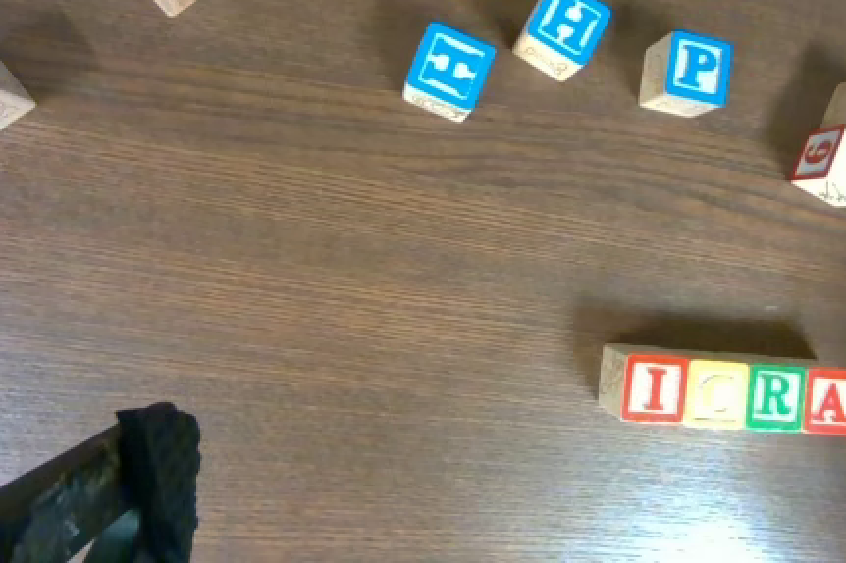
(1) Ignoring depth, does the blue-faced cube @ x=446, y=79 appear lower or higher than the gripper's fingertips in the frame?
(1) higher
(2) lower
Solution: 1
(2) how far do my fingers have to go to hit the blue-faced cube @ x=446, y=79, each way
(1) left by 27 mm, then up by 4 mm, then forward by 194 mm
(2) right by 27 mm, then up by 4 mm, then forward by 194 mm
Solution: 1
